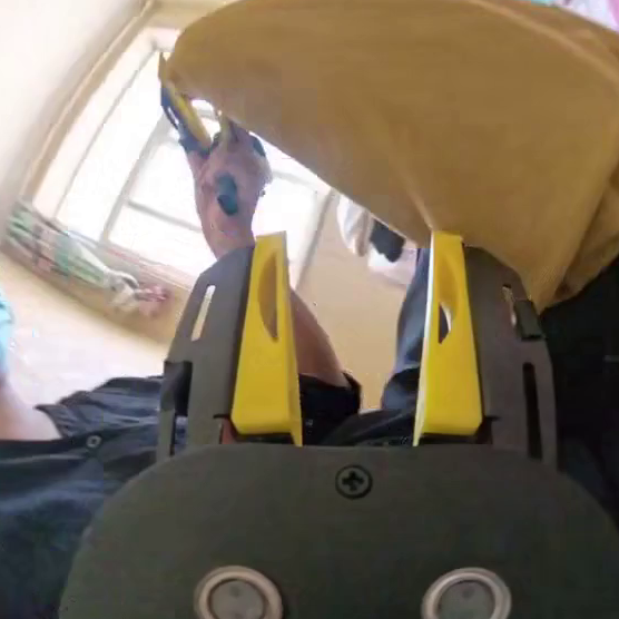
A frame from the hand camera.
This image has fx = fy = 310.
the point at (x=89, y=208) camera distance: 6.3 ft
the point at (x=99, y=196) distance from lens: 6.3 ft
the point at (x=79, y=255) observed depth: 5.2 ft
viewer distance to the point at (x=502, y=425): 0.2 ft
distance between the point at (x=502, y=425) and the point at (x=89, y=208): 8.6 ft
estimated depth of the point at (x=190, y=210): 6.2 ft
